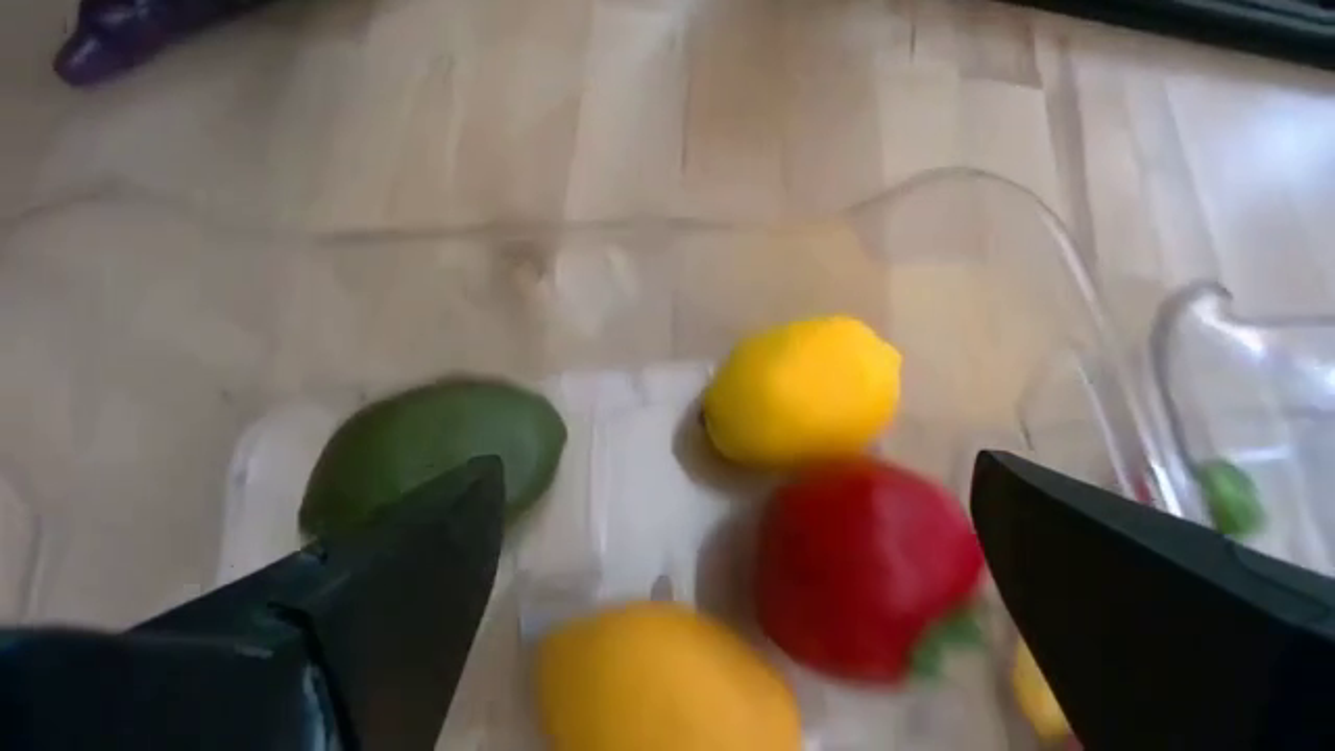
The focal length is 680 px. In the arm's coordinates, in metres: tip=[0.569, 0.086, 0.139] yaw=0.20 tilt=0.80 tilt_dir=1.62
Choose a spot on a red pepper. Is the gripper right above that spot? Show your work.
Red pepper: pixel (868, 570)
Where the gripper would land: (636, 595)
Gap right in the image ≈ 0.055 m
Gap up in the image ≈ 0.000 m
Image right, in the arm's axes = (cos(yaw), sin(yaw)) = (cos(0.20), sin(0.20)) = (0.980, 0.199)
Image up, in the arm's axes = (-sin(yaw), cos(yaw)) = (-0.199, 0.980)
Move = gap right × image right + gap up × image up = 0.055 × (0.980, 0.199) + 0.000 × (-0.199, 0.980) = (0.054, 0.011) m
New position = tip + move = (0.569, 0.086) + (0.054, 0.011) = (0.623, 0.097) m
Length of the move = √(0.054² + 0.011²) = 0.055 m
Lined up (within 0.02 m)? 0.055 ≥ 0.02, so no
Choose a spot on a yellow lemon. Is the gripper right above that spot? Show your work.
Yellow lemon: pixel (804, 389)
Where the gripper would land: (636, 595)
Gap right in the image ≈ 0.046 m
Gap up in the image ≈ 0.056 m
Image right, in the arm's axes = (cos(yaw), sin(yaw)) = (cos(0.20), sin(0.20)) = (0.980, 0.199)
Image up, in the arm's axes = (-sin(yaw), cos(yaw)) = (-0.199, 0.980)
Move = gap right × image right + gap up × image up = 0.046 × (0.980, 0.199) + 0.056 × (-0.199, 0.980) = (0.034, 0.064) m
New position = tip + move = (0.569, 0.086) + (0.034, 0.064) = (0.603, 0.150) m
Length of the move = √(0.034² + 0.064²) = 0.072 m
Lined up (within 0.02 m)? 0.072 ≥ 0.02, so no
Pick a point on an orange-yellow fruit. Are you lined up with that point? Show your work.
Orange-yellow fruit: pixel (647, 679)
Where the gripper would land: (636, 595)
Gap right in the image ≈ -0.001 m
Gap up in the image ≈ -0.026 m
Image right, in the arm's axes = (cos(yaw), sin(yaw)) = (cos(0.20), sin(0.20)) = (0.980, 0.199)
Image up, in the arm's axes = (-sin(yaw), cos(yaw)) = (-0.199, 0.980)
Move = gap right × image right + gap up × image up = -0.001 × (0.980, 0.199) + (-0.026) × (-0.199, 0.980) = (0.004, -0.026) m
New position = tip + move = (0.569, 0.086) + (0.004, -0.026) = (0.573, 0.060) m
Length of the move = √(0.004² + (-0.026)²) = 0.026 m
Lined up (within 0.02 m)? 0.026 ≥ 0.02, so no
